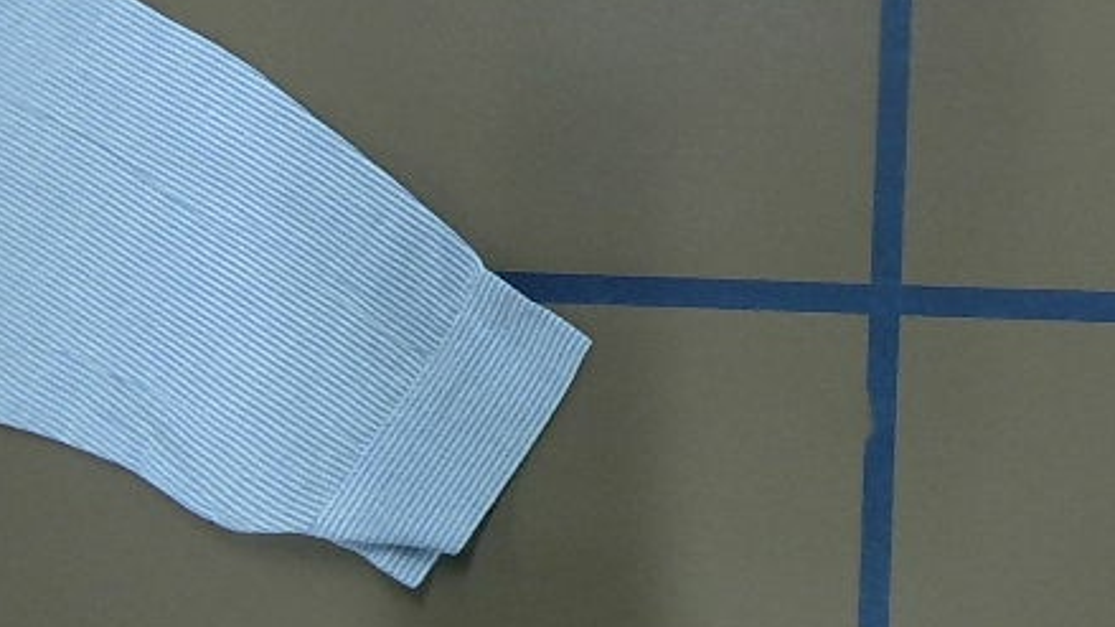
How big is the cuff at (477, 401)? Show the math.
Actual size ≈ 9.9 cm
Edge pixels: (373, 559), (540, 307)
Size in pixels = √((540 - 373)² + (559 - 307)²) = 302 px
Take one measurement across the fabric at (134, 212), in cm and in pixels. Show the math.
Actual size ≈ 14.7 cm
Edge pixels: (12, 424), (226, 55)
Size in pixels = √((226 - 12)² + (424 - 55)²) = 427 px
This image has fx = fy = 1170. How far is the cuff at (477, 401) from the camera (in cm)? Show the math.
Depth = focal length · actual size / size in pixels = 1170 · 9.9 / 302 = 38.4 cm
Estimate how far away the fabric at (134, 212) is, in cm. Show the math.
Depth = focal length · actual size / size in pixels = 1170 · 14.7 / 427 = 40.3 cm
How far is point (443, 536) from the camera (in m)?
0.380
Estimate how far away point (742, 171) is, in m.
0.388
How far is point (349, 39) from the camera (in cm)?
40.1
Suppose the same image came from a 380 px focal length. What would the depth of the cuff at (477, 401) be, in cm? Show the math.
Depth = focal length · actual size / size in pixels = 380 · 9.9 / 302 = 12.5 cm
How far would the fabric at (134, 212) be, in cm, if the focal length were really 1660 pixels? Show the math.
Depth = focal length · actual size / size in pixels = 1660 · 14.7 / 427 = 57.1 cm
